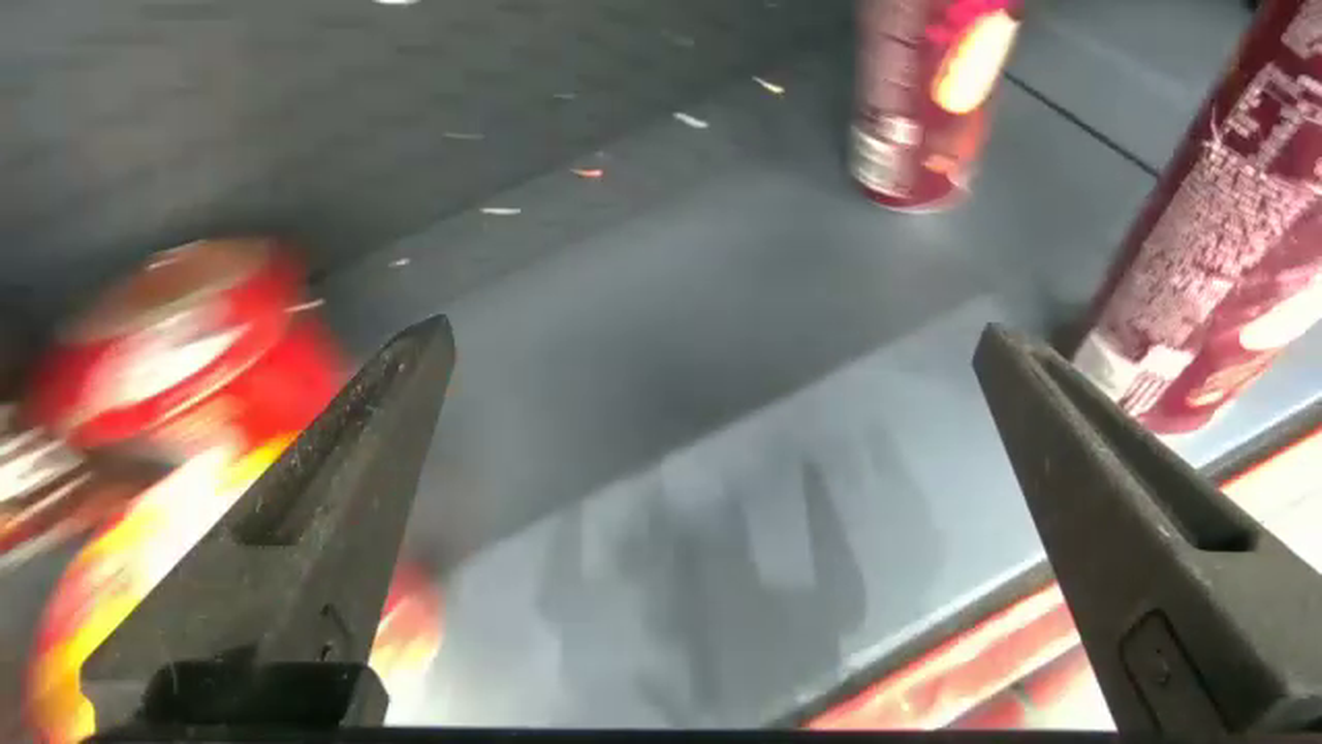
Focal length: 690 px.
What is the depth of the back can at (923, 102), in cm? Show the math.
Actual span ~ 6.5 cm
Endpoints: (855, 98), (987, 107)
Span in the image = sqrt((987 - 855)**2 + (107 - 98)**2) = 132 px
Depth = focal length * actual span / span in the image = 690 * 6.5 / 132 = 34.0 cm
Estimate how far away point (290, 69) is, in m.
0.29
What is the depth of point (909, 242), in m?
0.38
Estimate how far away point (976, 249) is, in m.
0.37
